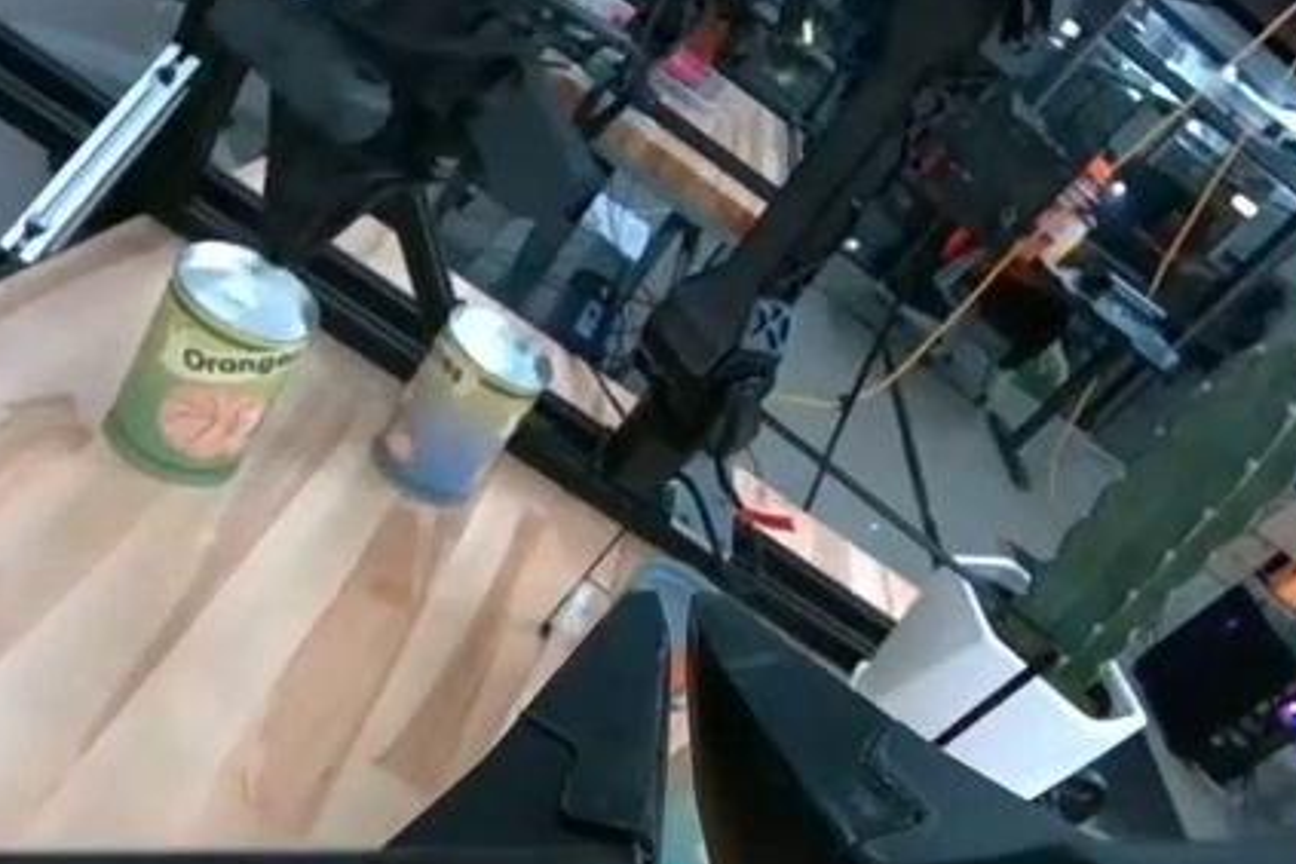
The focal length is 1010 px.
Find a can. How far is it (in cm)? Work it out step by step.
Location: (228, 329)
Edge pixels: (145, 337), (274, 394)
Size in the image = √((274 - 145)² + (394 - 337)²) = 141 px
Real size ≈ 6.0 cm
Depth = focal length × real size / size in the image = 1010 × 6.0 / 141 = 43.0 cm
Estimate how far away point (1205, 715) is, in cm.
330.6
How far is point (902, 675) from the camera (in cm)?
60.6
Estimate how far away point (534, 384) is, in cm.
55.6
